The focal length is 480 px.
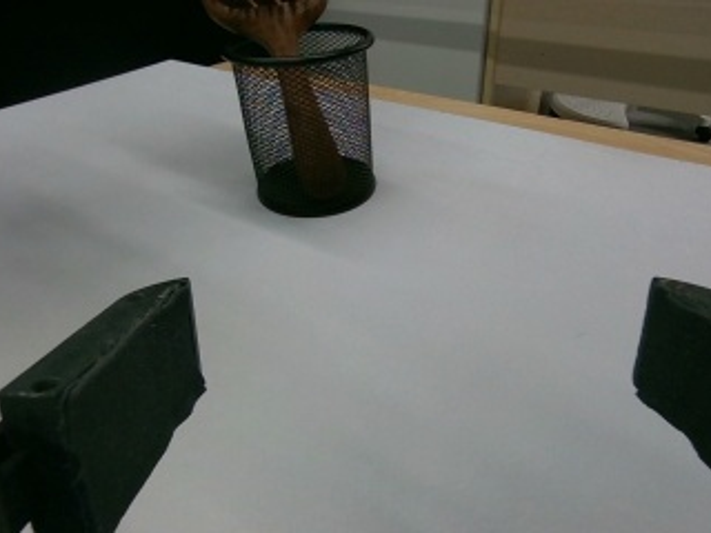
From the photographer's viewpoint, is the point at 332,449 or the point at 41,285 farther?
the point at 41,285

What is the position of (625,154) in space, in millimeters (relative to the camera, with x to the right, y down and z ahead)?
(209, -87, 364)

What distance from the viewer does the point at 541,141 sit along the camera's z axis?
0.392 m

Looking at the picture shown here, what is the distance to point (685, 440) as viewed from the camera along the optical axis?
0.569 ft

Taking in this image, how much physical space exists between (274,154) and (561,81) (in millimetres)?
1312

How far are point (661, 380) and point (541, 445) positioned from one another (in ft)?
0.353

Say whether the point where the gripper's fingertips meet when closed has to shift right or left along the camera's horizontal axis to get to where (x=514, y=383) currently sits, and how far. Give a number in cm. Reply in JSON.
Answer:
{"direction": "right", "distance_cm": 5.3}

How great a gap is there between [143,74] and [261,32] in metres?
0.386

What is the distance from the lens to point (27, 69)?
0.869 metres

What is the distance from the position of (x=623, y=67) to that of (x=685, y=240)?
120.0cm

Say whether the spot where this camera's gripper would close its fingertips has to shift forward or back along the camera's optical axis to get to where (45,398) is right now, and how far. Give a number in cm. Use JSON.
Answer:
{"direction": "back", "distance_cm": 5.2}

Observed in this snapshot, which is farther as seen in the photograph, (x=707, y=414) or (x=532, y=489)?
(x=532, y=489)

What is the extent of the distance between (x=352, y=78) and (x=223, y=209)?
0.399ft

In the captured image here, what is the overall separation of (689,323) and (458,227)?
0.734 ft

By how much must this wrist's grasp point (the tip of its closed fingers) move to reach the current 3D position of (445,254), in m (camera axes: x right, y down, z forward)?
(0.038, -0.013, 0.162)

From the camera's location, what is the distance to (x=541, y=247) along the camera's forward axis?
27.4 cm

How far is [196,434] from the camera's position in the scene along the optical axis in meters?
0.189

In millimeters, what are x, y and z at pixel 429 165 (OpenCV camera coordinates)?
(57, -77, 365)

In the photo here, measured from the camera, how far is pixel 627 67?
48.23 inches

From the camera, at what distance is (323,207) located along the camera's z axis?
31.0 centimetres

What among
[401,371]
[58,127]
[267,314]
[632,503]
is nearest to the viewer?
[632,503]

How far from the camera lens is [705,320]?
0.071m

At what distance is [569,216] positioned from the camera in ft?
0.979

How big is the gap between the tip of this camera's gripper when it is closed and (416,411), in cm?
9.6

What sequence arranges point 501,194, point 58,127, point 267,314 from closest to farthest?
point 267,314
point 501,194
point 58,127

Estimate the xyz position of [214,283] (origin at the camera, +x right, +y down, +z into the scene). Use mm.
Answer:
(-76, 9, 264)

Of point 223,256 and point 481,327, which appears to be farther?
point 223,256
